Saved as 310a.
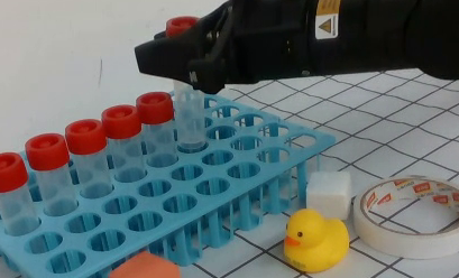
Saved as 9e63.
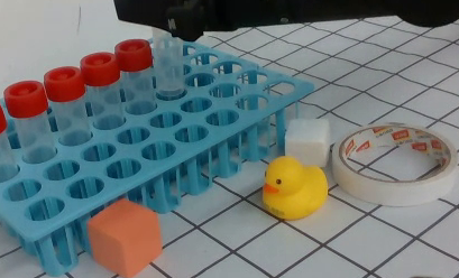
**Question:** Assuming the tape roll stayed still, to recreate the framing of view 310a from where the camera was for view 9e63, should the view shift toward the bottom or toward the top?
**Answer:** Toward the top.

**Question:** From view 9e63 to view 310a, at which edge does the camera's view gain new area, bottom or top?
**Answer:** Top.

